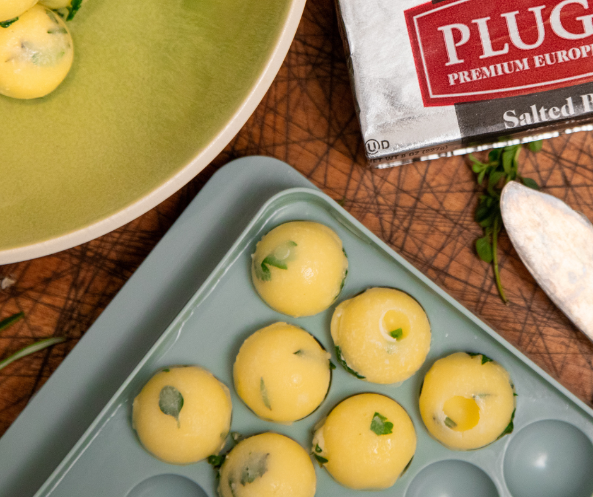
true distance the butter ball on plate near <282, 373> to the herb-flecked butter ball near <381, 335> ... 2.7 centimeters
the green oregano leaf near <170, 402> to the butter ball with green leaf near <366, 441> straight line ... 5.0 centimeters
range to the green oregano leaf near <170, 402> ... 18.2 centimeters
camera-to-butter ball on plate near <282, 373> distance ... 18.3 centimeters
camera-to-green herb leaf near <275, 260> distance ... 18.4 centimeters
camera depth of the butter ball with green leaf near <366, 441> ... 18.2 centimeters
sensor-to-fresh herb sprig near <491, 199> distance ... 19.8 centimeters
